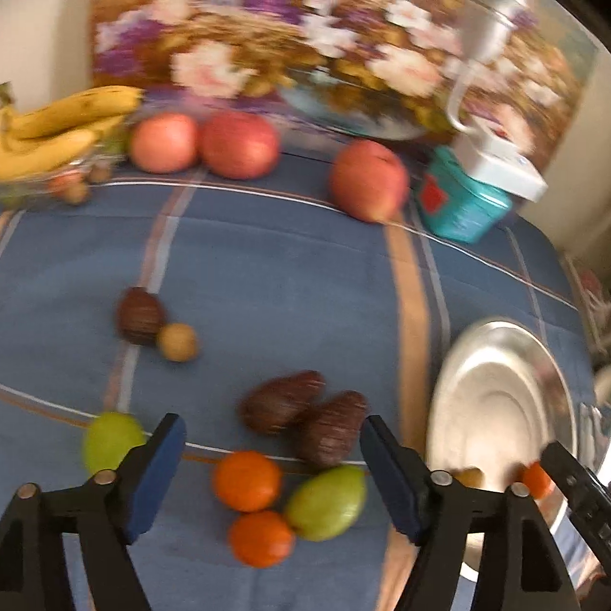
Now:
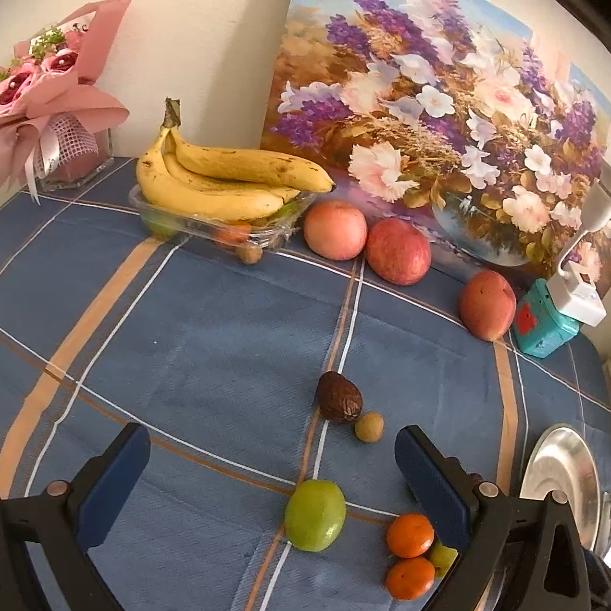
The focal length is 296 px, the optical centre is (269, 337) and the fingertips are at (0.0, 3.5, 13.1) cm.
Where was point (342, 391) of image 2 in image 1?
[129, 306]
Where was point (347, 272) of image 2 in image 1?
[178, 181]
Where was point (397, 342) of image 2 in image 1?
[227, 240]
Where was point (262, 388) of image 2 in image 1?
[75, 321]
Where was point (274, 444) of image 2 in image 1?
[83, 379]
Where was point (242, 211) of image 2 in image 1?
[55, 157]
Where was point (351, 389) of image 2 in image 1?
[143, 301]
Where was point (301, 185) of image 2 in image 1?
[109, 111]
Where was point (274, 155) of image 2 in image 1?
[81, 95]
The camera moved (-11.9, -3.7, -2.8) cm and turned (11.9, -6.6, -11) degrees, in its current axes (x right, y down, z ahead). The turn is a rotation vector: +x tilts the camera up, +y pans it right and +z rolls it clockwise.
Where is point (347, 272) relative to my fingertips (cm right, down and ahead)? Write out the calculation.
In image 1: (178, 181)
Lens distortion: too large to triangulate
Depth by eye ≈ 31.3 cm
Right of the camera ≈ 8.6 cm
Down from the camera ≈ -7.2 cm
Offset = (right, down, depth) - fingertips = (8.6, -7.2, 31.3) - (0.0, 3.5, 13.1) = (8.6, -10.7, 18.2) cm
Between the fingers? no
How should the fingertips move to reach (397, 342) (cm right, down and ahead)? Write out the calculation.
In image 1: (227, 240)
Lens distortion: too large to triangulate
Depth by eye ≈ 26.9 cm
Right of the camera ≈ 12.4 cm
Down from the camera ≈ 0.5 cm
Offset = (right, down, depth) - fingertips = (12.4, 0.5, 26.9) - (0.0, 3.5, 13.1) = (12.4, -3.0, 13.8) cm
Between the fingers? no
